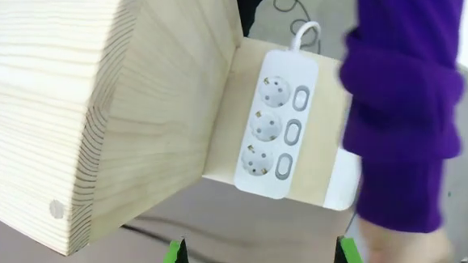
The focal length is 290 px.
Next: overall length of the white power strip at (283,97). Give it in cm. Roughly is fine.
19 cm
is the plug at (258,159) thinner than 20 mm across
no
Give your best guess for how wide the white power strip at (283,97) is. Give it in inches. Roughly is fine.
3 in
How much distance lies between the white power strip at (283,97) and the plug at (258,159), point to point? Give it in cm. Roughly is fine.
8 cm
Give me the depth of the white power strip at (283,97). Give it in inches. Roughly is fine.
13 in
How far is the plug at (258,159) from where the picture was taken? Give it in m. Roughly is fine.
0.35 m
